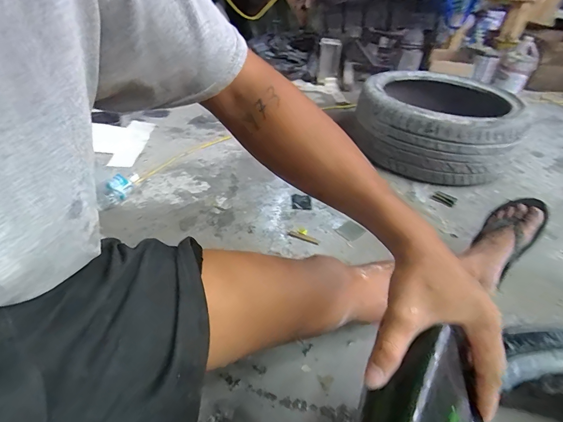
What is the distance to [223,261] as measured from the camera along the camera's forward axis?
43.7 cm

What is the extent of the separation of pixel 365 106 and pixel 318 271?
0.84 meters

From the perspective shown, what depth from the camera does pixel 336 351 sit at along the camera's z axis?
62.3cm

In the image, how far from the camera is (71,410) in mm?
293

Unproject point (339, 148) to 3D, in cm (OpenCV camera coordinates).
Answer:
(5.4, -5.9, 30.5)

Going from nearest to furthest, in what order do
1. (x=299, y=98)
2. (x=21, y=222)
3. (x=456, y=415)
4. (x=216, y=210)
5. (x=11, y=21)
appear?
(x=11, y=21) < (x=21, y=222) < (x=456, y=415) < (x=299, y=98) < (x=216, y=210)

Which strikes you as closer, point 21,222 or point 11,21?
point 11,21

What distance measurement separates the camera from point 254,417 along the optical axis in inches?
20.65

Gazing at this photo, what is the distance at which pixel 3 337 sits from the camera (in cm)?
25.8

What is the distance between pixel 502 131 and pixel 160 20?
1072 mm

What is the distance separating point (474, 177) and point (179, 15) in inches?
41.94

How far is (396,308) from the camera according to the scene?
0.27 metres

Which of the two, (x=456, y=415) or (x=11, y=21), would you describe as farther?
(x=456, y=415)

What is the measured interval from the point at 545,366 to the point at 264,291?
335 mm

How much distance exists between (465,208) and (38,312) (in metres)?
1.10

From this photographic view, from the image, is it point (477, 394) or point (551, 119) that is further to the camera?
point (551, 119)

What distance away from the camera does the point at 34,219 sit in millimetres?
229

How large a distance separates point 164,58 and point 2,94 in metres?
0.11

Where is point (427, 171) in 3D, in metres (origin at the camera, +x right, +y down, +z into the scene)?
(0.481, -0.129, 1.057)

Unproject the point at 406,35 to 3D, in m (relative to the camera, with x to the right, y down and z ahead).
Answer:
(0.723, -1.013, 1.866)

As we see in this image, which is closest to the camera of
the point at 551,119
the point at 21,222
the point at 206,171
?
the point at 21,222

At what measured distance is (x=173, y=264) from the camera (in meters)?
0.40

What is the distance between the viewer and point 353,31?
1753mm
